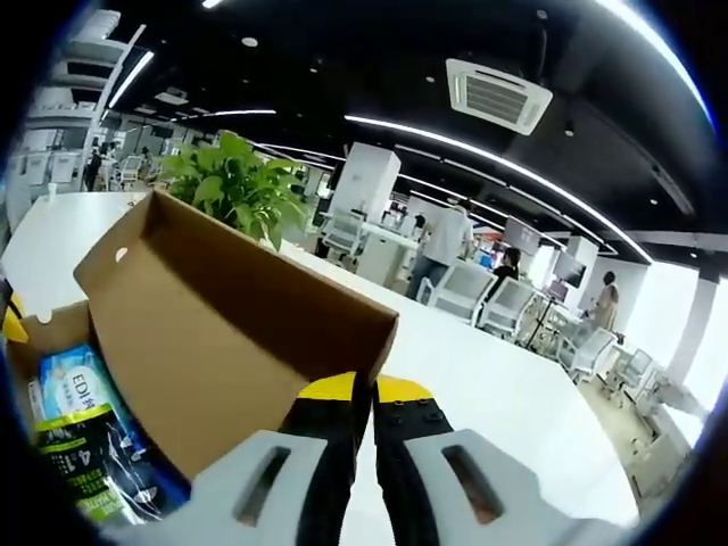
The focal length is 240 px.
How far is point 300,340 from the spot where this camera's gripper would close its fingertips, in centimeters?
6.1

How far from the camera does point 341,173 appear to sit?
533.0 cm

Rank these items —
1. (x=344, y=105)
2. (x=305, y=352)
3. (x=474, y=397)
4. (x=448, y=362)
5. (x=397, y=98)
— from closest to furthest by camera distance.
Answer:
(x=305, y=352) < (x=474, y=397) < (x=448, y=362) < (x=397, y=98) < (x=344, y=105)

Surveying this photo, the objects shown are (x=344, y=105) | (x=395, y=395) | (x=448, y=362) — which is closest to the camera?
(x=395, y=395)

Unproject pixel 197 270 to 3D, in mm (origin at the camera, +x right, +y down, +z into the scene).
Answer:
(-152, 1, 179)

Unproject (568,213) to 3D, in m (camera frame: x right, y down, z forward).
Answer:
(4.316, -1.178, 3.639)

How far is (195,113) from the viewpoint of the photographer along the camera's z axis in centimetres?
402.7

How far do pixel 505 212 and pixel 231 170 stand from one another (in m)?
6.05

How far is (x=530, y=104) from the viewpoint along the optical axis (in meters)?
1.31

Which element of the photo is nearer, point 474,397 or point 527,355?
point 474,397

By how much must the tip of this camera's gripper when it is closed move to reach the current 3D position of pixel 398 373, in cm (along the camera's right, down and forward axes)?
(5.2, 14.2, 29.1)

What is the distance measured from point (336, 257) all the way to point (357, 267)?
409mm

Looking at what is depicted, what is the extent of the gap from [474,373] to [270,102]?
17.337 ft

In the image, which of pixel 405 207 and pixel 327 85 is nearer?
pixel 327 85

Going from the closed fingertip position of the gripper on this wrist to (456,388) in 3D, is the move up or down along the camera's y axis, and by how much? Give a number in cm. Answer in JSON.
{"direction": "down", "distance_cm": 18.8}

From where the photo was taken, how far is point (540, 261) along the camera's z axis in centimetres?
474.9

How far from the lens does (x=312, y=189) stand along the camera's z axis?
5588mm

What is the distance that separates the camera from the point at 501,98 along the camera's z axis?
4.906ft

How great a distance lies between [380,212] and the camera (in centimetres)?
547.5

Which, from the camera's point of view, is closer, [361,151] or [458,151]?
[458,151]

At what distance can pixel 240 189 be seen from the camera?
43.3cm

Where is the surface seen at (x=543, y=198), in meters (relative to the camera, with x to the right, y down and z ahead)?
(3.682, -1.453, 3.809)

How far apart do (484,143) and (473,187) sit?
231.6 cm

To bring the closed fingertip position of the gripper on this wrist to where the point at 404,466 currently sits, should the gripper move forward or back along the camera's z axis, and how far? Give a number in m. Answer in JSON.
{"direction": "back", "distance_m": 0.080}

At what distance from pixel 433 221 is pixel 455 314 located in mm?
1101

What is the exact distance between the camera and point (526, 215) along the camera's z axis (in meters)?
4.95

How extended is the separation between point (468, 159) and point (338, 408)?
16.351 ft
